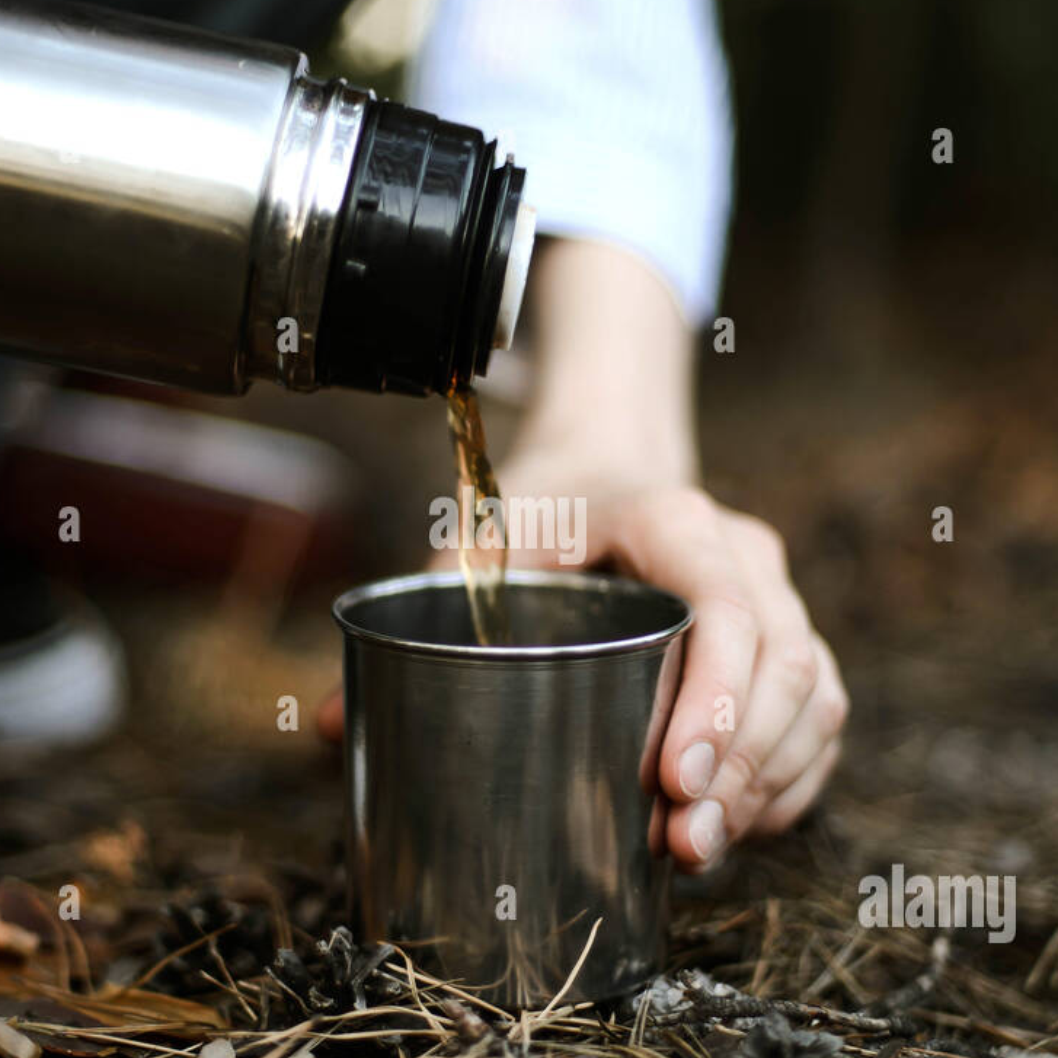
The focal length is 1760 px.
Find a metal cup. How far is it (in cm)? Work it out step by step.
Location: (510, 779)
Edges: (510, 575), (537, 1003)
Apparent span = sqrt((537 - 510)**2 + (1003 - 575)**2) = 429 px
Actual span ~ 8.3 cm
Depth = focal length * actual span / apparent span = 1760 * 8.3 / 429 = 34.1 cm
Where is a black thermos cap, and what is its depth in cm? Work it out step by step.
Location: (415, 256)
Edges: (393, 389), (443, 121)
Apparent span = sqrt((443 - 393)**2 + (389 - 121)**2) = 273 px
Actual span ~ 5.2 cm
Depth = focal length * actual span / apparent span = 1760 * 5.2 / 273 = 33.5 cm
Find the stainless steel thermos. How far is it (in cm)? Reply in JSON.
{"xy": [168, 191], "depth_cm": 33.8}
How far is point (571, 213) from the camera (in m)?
0.505
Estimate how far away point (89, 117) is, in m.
0.340
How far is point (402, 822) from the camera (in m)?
0.344
